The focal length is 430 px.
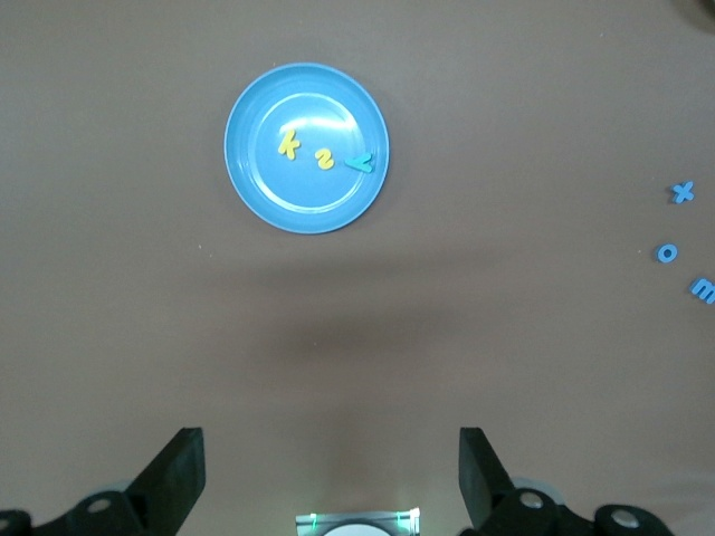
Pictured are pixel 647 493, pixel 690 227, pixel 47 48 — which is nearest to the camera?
pixel 47 48

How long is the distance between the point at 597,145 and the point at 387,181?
0.269 metres

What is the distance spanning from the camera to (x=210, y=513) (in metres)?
0.672

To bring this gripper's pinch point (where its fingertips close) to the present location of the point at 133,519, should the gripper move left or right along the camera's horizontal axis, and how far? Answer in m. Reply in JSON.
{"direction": "left", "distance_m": 0.041}

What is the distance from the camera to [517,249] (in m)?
0.575

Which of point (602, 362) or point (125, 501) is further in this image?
point (602, 362)

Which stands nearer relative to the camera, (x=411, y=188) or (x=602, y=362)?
(x=411, y=188)

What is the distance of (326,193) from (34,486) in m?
0.633

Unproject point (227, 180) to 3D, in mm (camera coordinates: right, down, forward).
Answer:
(-170, -118, 550)

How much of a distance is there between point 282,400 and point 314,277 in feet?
0.625

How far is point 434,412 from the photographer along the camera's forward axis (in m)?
0.631

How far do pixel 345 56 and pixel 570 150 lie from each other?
0.303 meters

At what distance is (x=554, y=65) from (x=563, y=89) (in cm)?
3.1

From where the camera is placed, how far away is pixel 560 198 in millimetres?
559

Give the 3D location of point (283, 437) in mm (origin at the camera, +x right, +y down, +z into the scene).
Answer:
(-115, 244, 640)

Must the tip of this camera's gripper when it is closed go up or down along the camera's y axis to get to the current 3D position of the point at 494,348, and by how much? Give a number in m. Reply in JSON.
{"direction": "down", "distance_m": 0.045}

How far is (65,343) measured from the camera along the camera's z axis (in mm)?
601

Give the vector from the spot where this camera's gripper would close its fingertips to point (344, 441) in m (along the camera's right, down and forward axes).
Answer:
(-0.014, 0.189, 0.478)

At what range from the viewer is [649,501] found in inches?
26.46

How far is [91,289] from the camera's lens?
58.3 centimetres

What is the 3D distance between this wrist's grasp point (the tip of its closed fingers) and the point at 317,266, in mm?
423

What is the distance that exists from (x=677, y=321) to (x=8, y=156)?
3.002 feet

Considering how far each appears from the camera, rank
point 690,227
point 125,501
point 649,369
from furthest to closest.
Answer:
point 649,369 → point 690,227 → point 125,501

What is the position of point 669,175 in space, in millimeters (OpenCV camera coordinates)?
(398, -125, 553)

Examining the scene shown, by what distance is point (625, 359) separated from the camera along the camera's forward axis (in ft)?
2.014

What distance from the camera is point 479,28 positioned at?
51.1 centimetres
